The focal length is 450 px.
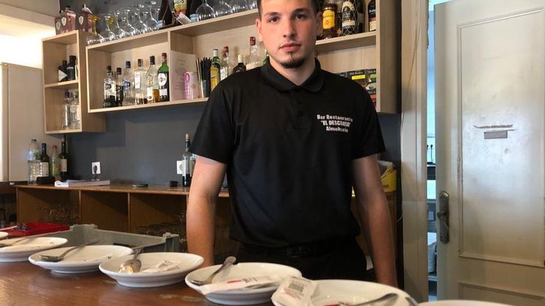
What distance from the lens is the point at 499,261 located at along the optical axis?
2190 mm

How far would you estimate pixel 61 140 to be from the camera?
4.06 m

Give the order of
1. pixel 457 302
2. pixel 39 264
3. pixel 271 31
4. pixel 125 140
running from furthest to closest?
pixel 125 140
pixel 271 31
pixel 39 264
pixel 457 302

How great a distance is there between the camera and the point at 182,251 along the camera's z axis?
2387mm

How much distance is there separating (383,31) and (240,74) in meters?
1.02

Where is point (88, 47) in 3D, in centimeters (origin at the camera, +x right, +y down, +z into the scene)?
(-139, -81, 342)

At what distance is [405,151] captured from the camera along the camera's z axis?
7.58ft

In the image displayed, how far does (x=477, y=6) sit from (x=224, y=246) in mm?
1829

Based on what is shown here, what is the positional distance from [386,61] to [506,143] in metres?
0.71

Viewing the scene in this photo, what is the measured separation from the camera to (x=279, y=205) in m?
1.36

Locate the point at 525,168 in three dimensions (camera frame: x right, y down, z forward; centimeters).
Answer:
(120, 8, 210)

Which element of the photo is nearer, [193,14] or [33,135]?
[193,14]

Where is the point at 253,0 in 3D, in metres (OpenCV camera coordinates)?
(-0.11, -0.92, 2.69)

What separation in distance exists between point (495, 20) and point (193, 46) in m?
1.89

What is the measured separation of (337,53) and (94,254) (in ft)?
5.66

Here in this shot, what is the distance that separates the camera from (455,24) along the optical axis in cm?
231

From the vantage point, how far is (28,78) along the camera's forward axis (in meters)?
3.84

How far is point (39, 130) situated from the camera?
3930 millimetres

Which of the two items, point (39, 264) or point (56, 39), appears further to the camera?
point (56, 39)

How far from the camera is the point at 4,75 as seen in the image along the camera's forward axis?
371cm

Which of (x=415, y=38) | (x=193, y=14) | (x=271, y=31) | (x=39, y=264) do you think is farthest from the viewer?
(x=193, y=14)

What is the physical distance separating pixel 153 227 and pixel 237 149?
4.76ft

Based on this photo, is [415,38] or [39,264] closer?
[39,264]
